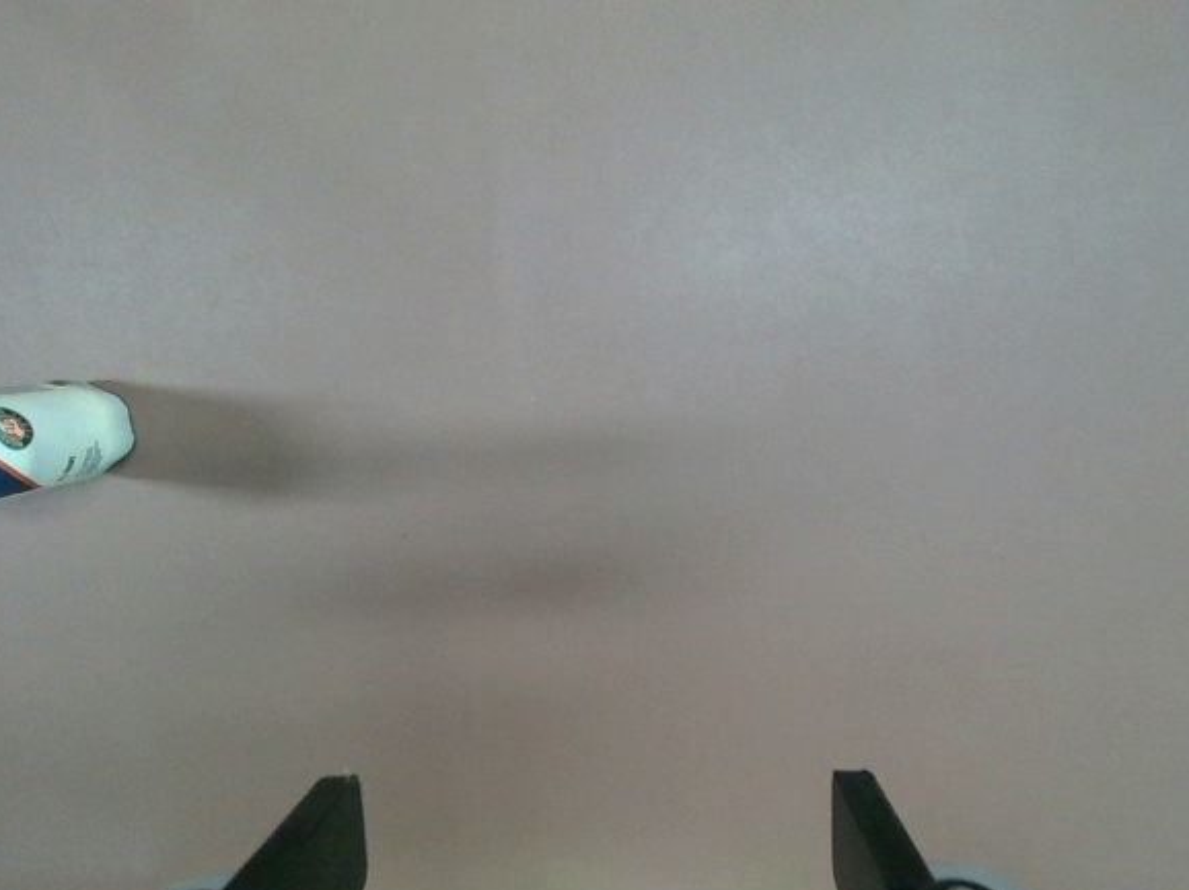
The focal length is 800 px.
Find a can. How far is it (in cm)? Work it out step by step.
Position in the image: (58, 432)
Endpoints: (51, 382), (62, 484)
Apparent size = √((62 - 51)² + (484 - 382)²) = 103 px
Real size ≈ 7.2 cm
Distance = focal length × real size / apparent size = 800 × 7.2 / 103 = 55.9 cm
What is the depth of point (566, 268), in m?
0.573
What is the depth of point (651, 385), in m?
0.590
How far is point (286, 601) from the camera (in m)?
0.641
